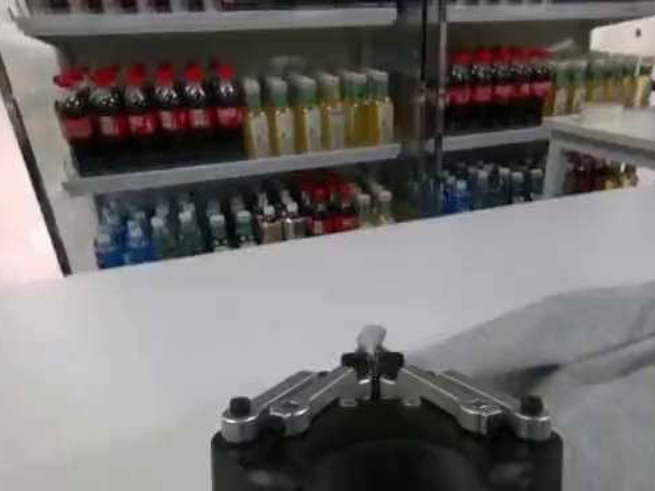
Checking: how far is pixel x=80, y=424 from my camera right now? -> around 10.5 in
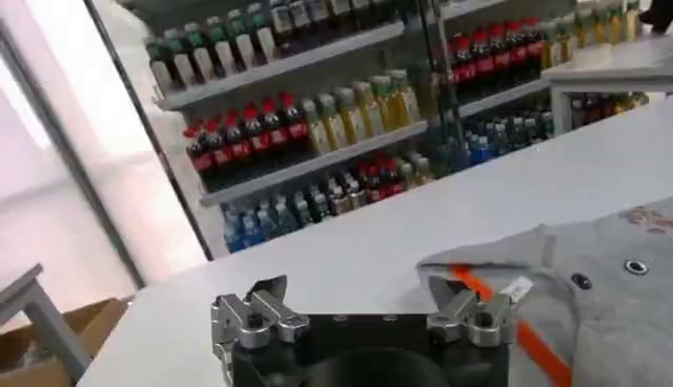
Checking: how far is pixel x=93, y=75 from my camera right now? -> around 63.7 in
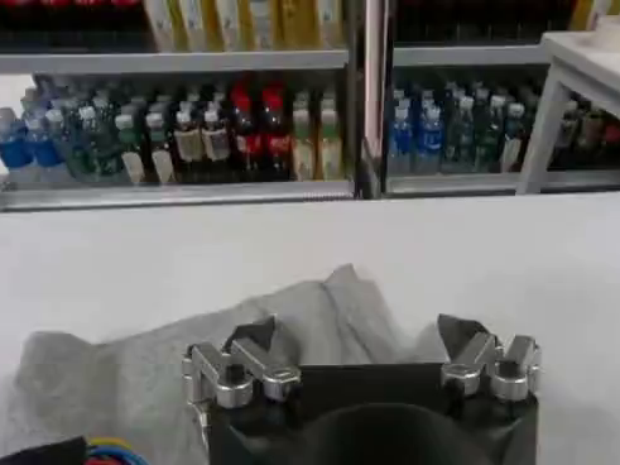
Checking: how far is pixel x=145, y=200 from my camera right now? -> around 43.9 in
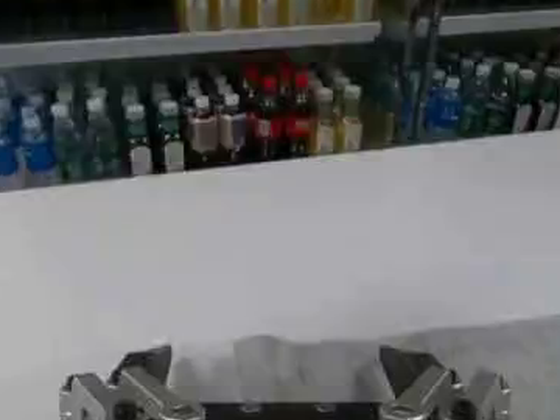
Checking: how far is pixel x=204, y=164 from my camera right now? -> around 47.0 in
